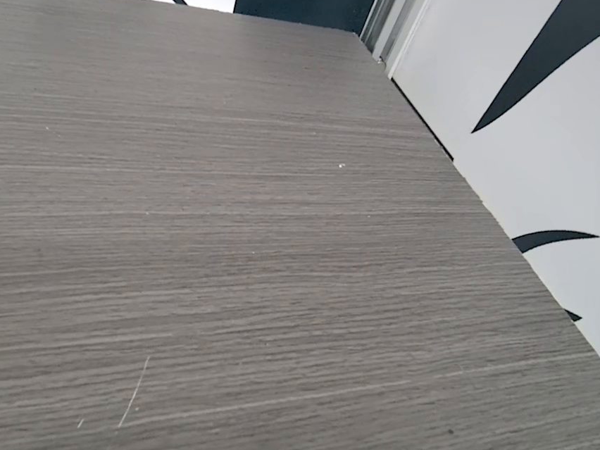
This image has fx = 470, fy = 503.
estimated depth of the spot at pixel column 351, row 222 ... 0.279 m
depth to the spot at pixel column 211, row 62 ... 0.362 m
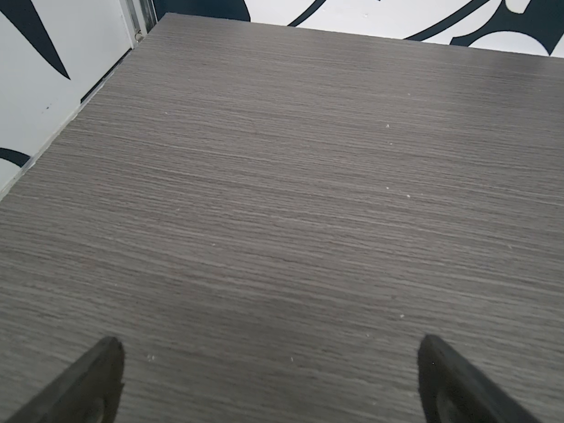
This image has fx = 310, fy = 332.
estimated depth of the spot at pixel column 70, row 56 ... 0.307 m
depth to the spot at pixel column 364, row 345 ... 0.168 m
